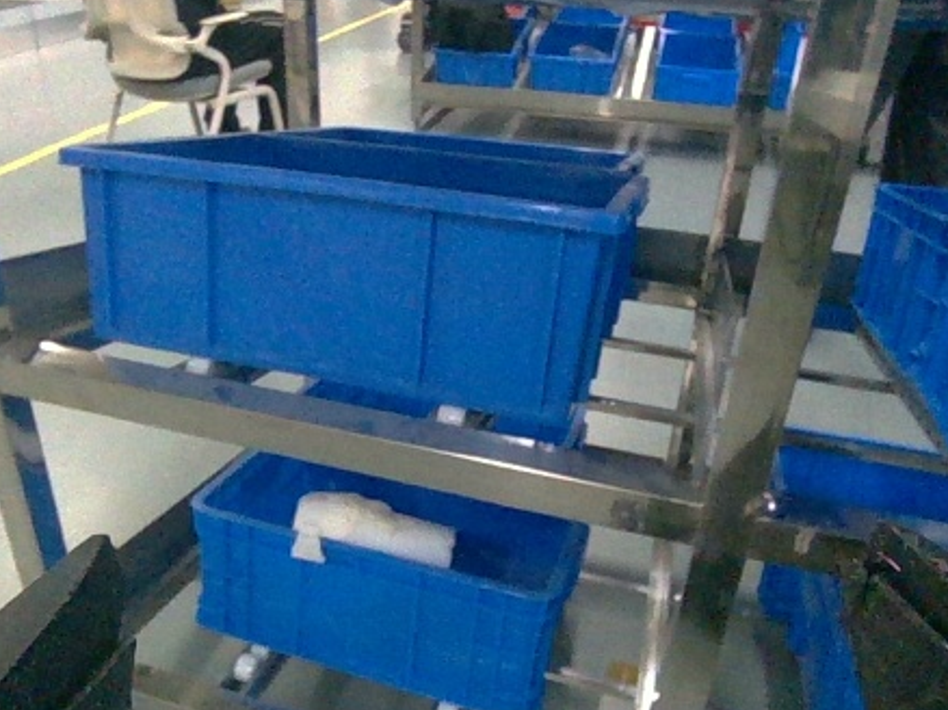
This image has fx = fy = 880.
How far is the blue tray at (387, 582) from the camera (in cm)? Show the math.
Real size ≈ 40.9 cm
Edge pixels: (200, 536), (557, 625)
Apparent size = √((557 - 200)² + (625 - 536)²) = 368 px
Distance = focal length · real size / apparent size = 880 · 40.9 / 368 = 97.8 cm
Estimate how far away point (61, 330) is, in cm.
83.5
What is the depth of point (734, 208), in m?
1.258
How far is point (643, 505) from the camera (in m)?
0.638
